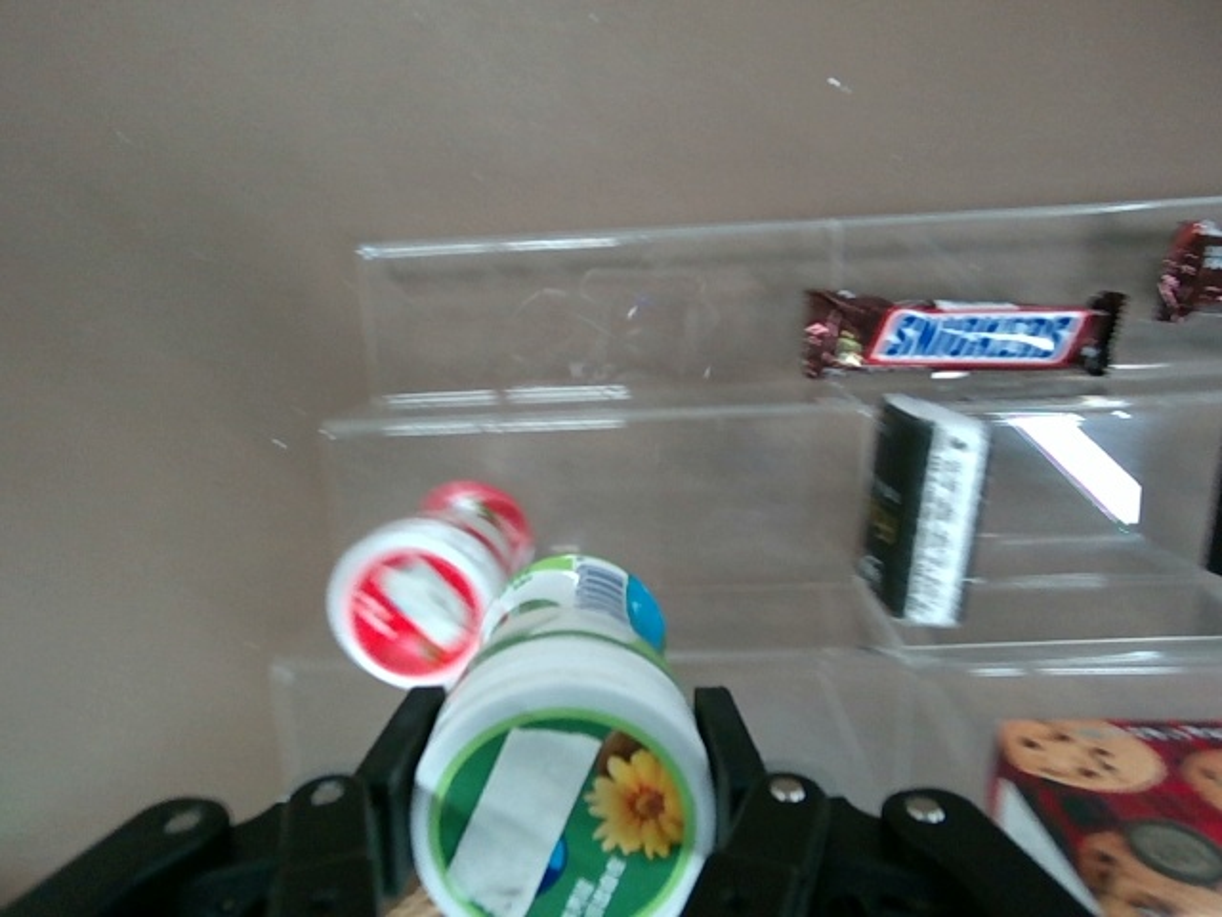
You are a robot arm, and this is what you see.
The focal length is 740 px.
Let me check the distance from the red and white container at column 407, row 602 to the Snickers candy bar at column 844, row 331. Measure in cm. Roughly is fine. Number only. 23
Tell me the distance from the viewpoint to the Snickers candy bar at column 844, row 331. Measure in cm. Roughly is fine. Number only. 34
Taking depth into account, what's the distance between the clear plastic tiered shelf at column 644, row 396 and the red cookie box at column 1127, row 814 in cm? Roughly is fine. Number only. 27
